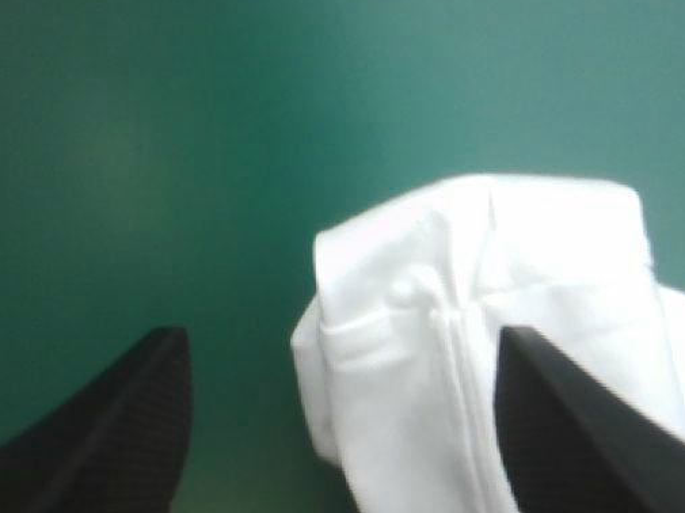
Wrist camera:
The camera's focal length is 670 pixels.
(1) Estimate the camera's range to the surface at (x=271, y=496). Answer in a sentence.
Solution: It's roughly 21.9cm from the lens.
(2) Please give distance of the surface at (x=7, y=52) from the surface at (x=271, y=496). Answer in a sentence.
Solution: I'd say 19.7cm.
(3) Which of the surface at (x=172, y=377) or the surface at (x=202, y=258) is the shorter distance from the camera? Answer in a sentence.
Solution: The closer one is the surface at (x=172, y=377).
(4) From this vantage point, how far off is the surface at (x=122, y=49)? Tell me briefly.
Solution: Looks like 25.4cm.
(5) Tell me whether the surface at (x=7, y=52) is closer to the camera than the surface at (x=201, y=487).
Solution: no
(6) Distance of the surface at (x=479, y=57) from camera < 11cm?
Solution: no
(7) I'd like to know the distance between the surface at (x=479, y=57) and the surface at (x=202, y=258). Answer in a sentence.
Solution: I get 11.8cm.
